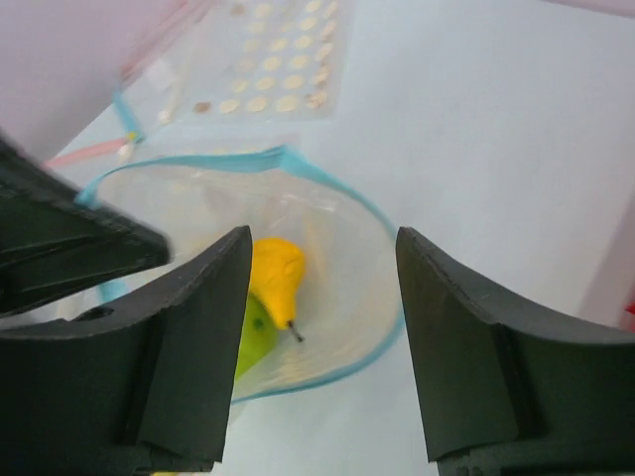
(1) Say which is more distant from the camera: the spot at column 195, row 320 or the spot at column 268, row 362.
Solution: The spot at column 268, row 362.
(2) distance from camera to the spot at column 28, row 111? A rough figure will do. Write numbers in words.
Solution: Five hundred sixty-one millimetres.
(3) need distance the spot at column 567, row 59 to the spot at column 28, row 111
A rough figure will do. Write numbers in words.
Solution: Seven hundred sixty-nine millimetres.
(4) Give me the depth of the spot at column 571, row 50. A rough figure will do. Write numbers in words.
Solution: Five hundred twenty-seven millimetres.
